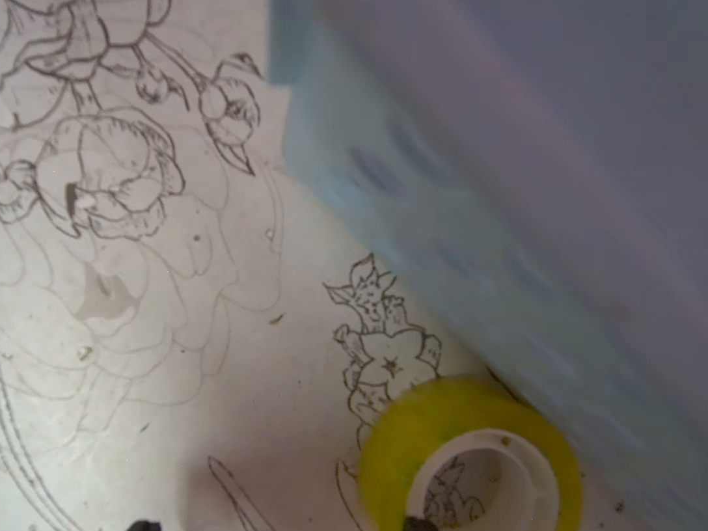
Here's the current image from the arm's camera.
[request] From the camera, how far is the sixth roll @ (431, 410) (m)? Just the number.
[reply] 0.109
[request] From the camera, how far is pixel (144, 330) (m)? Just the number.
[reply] 0.097
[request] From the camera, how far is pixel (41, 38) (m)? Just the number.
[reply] 0.090
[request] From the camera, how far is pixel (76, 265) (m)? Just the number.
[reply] 0.093
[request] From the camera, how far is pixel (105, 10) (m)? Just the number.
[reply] 0.094
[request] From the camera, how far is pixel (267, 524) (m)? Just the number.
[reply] 0.106
